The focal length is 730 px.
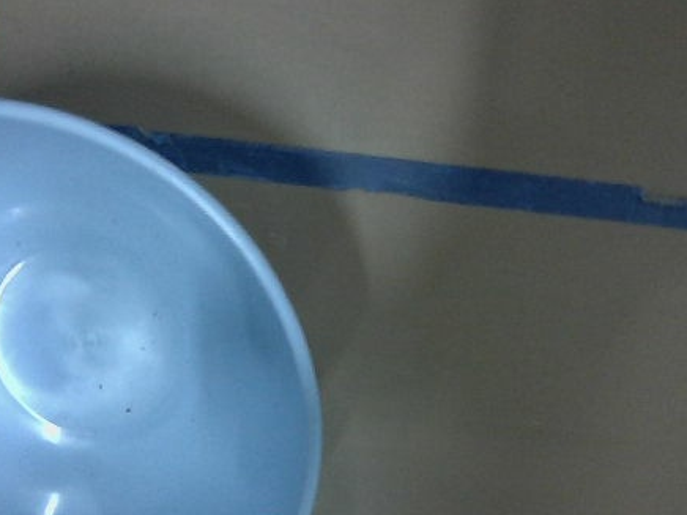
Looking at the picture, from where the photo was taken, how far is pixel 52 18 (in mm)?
184

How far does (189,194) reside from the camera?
149 millimetres

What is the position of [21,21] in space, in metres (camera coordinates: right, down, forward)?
(-0.081, -0.060, 0.184)

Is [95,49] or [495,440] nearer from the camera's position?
[95,49]

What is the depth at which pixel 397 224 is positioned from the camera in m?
0.20

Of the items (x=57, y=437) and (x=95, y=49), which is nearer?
(x=95, y=49)

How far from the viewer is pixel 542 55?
0.19m

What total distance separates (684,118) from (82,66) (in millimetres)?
154

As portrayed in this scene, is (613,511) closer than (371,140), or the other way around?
(371,140)

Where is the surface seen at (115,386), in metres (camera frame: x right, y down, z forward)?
(-0.065, 0.037, 0.204)

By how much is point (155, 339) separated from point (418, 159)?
0.284 ft

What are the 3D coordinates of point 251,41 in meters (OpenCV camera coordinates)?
(-0.023, -0.054, 0.185)

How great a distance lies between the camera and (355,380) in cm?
20.6

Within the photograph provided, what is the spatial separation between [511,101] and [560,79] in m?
0.01

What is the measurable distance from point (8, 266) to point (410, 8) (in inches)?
4.90

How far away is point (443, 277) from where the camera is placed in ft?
0.65

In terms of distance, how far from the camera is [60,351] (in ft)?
0.66

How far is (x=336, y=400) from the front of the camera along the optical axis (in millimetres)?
207

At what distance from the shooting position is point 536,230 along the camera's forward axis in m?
0.20

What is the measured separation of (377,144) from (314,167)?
0.057 ft

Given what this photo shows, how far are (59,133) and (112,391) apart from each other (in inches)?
3.39
